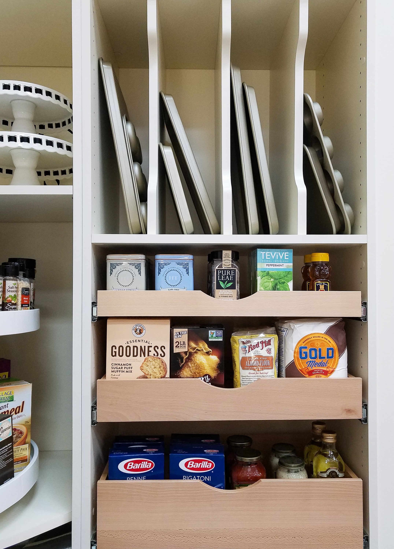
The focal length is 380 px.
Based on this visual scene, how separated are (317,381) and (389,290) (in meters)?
0.28

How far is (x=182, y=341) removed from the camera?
0.92 metres

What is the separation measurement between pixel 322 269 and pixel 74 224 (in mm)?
632

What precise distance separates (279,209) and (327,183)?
0.49ft

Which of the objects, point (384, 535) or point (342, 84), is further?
point (342, 84)

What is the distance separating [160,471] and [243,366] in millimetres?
322

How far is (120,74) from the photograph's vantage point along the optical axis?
4.09ft

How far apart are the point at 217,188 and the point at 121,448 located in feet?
2.45

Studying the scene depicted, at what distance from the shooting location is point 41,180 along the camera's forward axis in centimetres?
116

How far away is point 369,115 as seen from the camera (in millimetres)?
912

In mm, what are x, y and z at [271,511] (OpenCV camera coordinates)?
(174, 553, 879)

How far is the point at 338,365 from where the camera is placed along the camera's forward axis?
925 mm

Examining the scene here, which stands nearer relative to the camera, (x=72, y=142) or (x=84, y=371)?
(x=84, y=371)

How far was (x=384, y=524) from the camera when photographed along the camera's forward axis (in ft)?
2.89

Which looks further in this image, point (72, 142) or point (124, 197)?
point (72, 142)

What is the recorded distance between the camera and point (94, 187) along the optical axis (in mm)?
923

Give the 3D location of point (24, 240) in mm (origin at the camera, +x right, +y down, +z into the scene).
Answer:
(-561, -112, 1229)

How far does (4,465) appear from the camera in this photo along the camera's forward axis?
838 mm

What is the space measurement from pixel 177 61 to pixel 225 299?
2.63ft

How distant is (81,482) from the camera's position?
86cm

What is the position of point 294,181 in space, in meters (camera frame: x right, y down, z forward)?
(0.24, -0.23, 0.94)
